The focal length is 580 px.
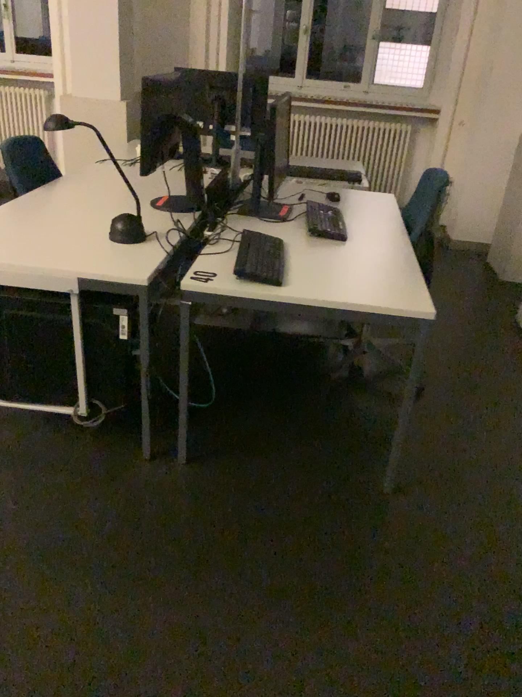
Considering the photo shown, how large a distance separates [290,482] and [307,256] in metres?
0.85

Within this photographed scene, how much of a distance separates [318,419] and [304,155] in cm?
278

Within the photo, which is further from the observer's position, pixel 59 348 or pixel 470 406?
pixel 470 406

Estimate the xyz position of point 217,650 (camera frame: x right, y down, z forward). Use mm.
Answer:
(-111, 809, 1509)

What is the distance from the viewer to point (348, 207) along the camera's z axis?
2.93 meters

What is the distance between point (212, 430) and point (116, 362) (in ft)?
1.75

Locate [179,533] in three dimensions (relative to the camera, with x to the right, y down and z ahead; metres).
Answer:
(-0.26, 0.62, 1.86)

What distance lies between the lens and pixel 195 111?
341cm

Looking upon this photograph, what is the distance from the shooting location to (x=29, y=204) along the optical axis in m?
2.52

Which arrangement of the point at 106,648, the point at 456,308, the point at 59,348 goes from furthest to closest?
1. the point at 456,308
2. the point at 59,348
3. the point at 106,648

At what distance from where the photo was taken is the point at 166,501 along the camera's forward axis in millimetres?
1991

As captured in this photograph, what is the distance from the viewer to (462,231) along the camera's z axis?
15.9 ft

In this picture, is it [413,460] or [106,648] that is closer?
[106,648]

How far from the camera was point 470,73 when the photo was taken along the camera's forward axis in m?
4.42

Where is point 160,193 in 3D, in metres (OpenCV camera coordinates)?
(-0.49, -0.72, 2.83)

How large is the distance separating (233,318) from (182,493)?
1.26m

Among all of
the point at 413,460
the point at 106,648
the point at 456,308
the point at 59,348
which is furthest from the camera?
the point at 456,308

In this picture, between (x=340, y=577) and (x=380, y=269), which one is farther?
(x=380, y=269)

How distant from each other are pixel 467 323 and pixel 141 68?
3259 mm

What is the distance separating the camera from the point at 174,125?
2.35 metres

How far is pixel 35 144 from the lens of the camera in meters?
2.71

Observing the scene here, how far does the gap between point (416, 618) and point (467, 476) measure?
734mm

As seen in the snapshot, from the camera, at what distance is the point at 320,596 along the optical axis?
1.69 m
